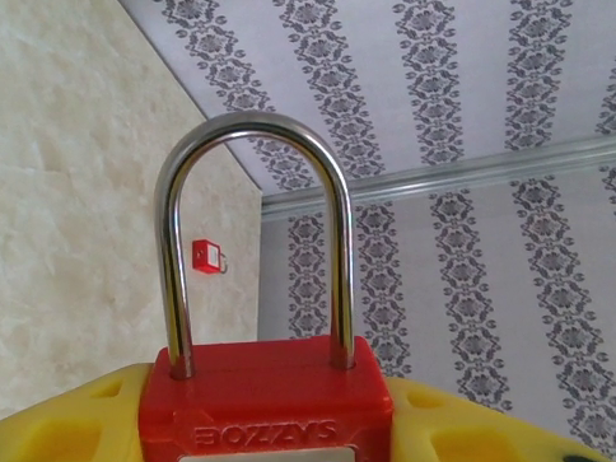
Is pixel (348, 374) more in the foreground than pixel (68, 178)?

yes

From where this photo was taken, how far away is pixel (125, 348)?

~49.1 centimeters

For pixel (393, 330) and pixel (36, 455), whose distance to the camera is larger?

pixel (393, 330)

What's the camera's distance to pixel (514, 169)?

~87.8 centimeters

What's the range from the camera to pixel (397, 456)?

~7.1 centimeters

how far apart pixel (348, 374) and pixel (125, 348)

~46.0 centimeters

